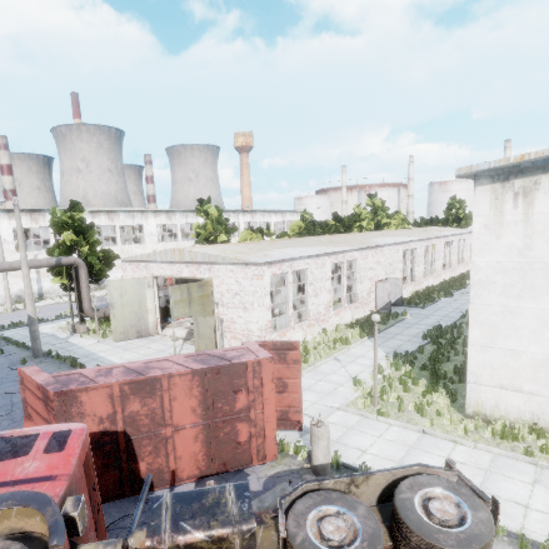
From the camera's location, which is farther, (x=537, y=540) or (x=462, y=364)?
(x=462, y=364)

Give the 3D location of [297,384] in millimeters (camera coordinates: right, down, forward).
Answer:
(692, 3551, 12637)

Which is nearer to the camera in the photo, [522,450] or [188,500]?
[188,500]

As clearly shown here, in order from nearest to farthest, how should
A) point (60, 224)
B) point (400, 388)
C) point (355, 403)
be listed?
point (355, 403)
point (400, 388)
point (60, 224)

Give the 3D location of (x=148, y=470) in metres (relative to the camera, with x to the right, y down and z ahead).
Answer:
(-3.27, 5.08, 9.90)

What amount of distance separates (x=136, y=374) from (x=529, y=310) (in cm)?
1137

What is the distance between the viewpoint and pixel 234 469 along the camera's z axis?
1077 cm

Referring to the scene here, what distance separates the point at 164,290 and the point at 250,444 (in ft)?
125

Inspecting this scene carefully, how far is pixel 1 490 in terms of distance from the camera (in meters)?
5.49

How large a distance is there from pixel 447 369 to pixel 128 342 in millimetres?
18211

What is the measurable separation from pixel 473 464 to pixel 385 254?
2247 centimetres

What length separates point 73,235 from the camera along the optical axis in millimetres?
28252

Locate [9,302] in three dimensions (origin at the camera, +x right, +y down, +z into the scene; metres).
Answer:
(-25.00, 2.68, 36.42)

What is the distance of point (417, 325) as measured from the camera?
26.1 m

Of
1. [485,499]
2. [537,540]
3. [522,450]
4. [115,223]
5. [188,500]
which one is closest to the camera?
[188,500]

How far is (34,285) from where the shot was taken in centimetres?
4239

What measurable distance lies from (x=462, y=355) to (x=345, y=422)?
9.42 m

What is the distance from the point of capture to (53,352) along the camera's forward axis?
23049mm

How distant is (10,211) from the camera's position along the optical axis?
40500mm

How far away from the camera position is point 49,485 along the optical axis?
5598mm

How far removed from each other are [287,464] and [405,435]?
4.04 meters

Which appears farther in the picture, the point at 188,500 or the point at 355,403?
the point at 355,403

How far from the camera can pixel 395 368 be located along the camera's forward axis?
716 inches
